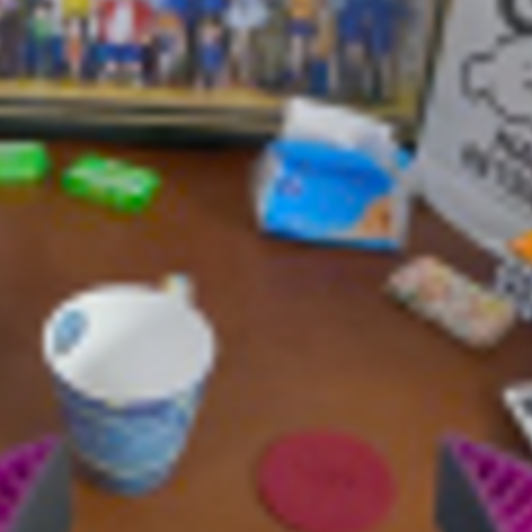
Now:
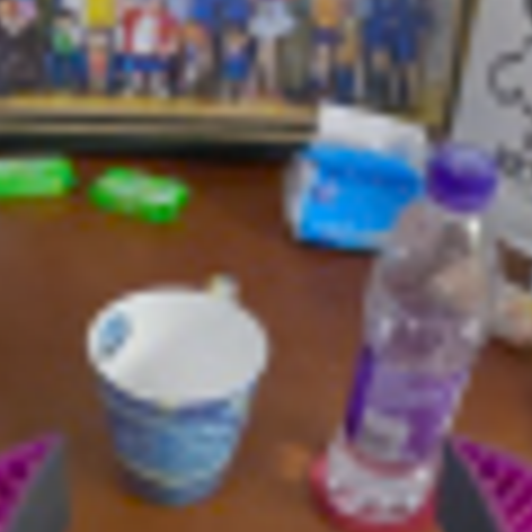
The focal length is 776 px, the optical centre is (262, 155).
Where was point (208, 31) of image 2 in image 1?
[183, 21]
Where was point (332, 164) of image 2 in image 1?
[298, 158]
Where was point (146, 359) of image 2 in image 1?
[98, 356]
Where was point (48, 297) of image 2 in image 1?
[23, 283]
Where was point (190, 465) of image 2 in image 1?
[140, 458]
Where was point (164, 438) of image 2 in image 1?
[111, 433]
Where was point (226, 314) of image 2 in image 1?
[177, 314]
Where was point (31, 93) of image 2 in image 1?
[8, 79]
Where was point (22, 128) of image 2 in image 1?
out of view
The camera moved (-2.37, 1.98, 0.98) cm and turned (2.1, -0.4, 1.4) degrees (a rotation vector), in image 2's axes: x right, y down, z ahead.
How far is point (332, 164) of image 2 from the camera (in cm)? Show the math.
Same point in image 1: (298, 158)
Lens distortion: small
Without the rotation = (298, 158) rotated by (-2.1, 0.4, -1.4) degrees = (304, 186)
Parallax in x = 304 - 332 = -28 px
Pixels from centre = 304 - 262 = 42 px
Depth = (focal length * move right - pixels from centre * move ahead) / parallax = (776 * (-2.37) - 42 * 0.98) / (-28) = (-1839.12 - 41.16) / (-28) = -1880.28 / (-28) = 67.2 cm
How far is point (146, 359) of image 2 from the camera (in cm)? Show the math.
Same point in image 1: (98, 356)
Lens distortion: too large to triangulate
Estimated depth ~ 43.6 cm
